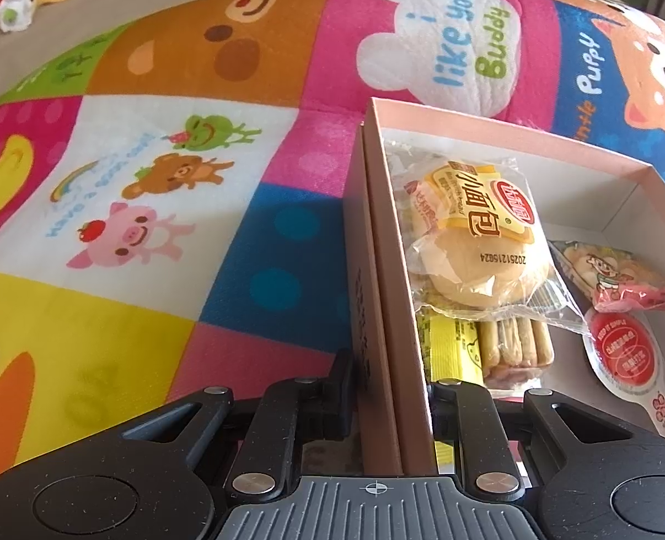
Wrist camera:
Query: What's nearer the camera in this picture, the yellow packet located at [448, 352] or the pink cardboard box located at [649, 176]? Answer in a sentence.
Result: Measured from the camera, the closer of the yellow packet located at [448, 352] and the pink cardboard box located at [649, 176] is the yellow packet.
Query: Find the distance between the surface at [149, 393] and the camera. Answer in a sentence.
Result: From where the picture was taken, the surface at [149, 393] is about 14.9 cm away.
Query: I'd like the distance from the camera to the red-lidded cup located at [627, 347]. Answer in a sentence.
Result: In this image, the depth of the red-lidded cup located at [627, 347] is roughly 17.3 cm.
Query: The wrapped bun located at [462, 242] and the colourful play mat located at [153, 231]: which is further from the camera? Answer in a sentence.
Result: Comparing the wrapped bun located at [462, 242] with the colourful play mat located at [153, 231], the object at greater depth is the colourful play mat.
